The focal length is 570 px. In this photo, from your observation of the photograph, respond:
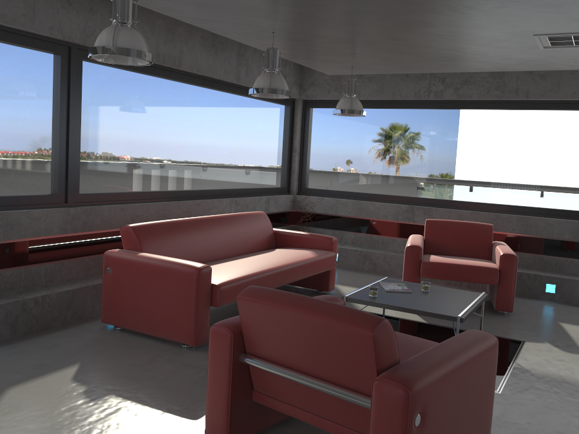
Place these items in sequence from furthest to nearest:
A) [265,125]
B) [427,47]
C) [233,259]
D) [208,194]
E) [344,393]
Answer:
[265,125]
[208,194]
[233,259]
[427,47]
[344,393]

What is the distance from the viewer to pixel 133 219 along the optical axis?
597cm

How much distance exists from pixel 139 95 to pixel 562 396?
4.80m

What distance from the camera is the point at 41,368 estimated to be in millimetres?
3947

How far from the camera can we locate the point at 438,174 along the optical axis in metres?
8.03

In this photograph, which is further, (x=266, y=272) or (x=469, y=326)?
(x=469, y=326)

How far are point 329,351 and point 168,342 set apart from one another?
2.41 metres

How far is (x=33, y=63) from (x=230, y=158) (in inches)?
122

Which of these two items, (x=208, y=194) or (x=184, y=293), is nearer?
(x=184, y=293)

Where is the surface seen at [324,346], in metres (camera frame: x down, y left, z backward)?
(0.58, -0.16, -2.56)

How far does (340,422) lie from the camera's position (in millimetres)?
2677

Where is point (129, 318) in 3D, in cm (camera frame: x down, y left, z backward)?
(84, 132, -473)

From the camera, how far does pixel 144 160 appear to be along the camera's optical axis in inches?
245

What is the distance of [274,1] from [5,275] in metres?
3.10

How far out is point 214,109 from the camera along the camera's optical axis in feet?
23.7

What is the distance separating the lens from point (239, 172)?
7.84 meters

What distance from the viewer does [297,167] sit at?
353 inches

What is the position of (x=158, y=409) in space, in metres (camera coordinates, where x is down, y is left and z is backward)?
(1.15, 0.78, -3.43)

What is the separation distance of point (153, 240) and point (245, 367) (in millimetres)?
2367

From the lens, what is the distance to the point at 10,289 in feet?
15.8

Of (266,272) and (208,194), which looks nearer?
(266,272)

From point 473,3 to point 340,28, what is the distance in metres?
1.24

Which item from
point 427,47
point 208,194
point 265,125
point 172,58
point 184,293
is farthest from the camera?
point 265,125
